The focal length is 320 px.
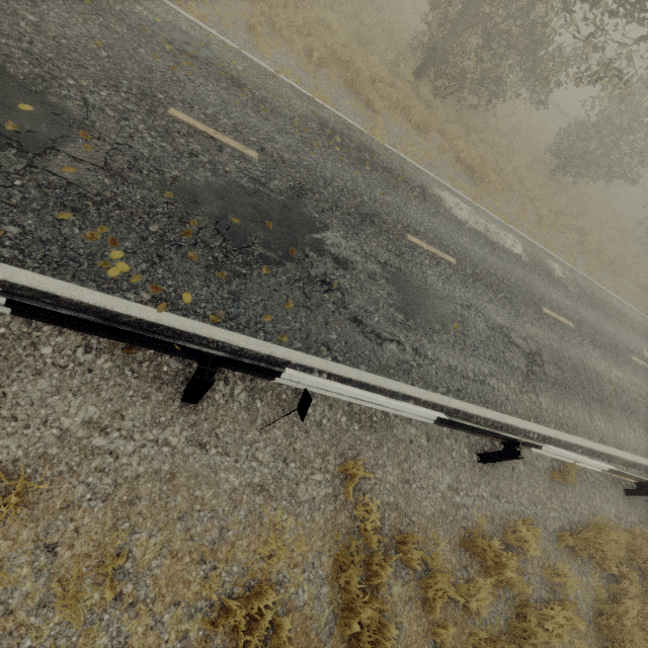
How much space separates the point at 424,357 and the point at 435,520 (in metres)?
2.55

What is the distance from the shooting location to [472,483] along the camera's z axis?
17.8 feet

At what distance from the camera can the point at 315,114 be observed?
7816mm

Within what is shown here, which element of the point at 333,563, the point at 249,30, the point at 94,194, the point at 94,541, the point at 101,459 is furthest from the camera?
the point at 249,30

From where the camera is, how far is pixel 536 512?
19.2 feet

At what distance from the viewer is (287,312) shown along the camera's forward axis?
4816 mm

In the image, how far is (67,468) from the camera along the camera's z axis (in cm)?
302

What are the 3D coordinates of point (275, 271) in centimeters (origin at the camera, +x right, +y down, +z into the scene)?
(-74, -81, 501)

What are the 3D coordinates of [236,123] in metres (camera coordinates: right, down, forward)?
(-1.64, -3.76, 6.06)

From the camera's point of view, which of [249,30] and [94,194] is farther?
[249,30]

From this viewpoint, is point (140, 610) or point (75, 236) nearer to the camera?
point (140, 610)

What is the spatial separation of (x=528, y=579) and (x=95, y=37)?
1107cm

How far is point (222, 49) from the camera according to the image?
7098 millimetres

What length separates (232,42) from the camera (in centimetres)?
775

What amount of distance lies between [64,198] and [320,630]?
224 inches

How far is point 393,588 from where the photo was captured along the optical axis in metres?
4.02

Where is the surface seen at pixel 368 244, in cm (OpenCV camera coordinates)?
(88, -158, 644)

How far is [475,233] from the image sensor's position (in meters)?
9.30

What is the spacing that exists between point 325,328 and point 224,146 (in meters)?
3.64

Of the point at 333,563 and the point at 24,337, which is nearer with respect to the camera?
the point at 24,337

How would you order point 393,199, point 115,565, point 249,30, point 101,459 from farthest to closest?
point 249,30
point 393,199
point 101,459
point 115,565

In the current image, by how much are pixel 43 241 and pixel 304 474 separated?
405 centimetres

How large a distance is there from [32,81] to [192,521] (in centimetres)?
592
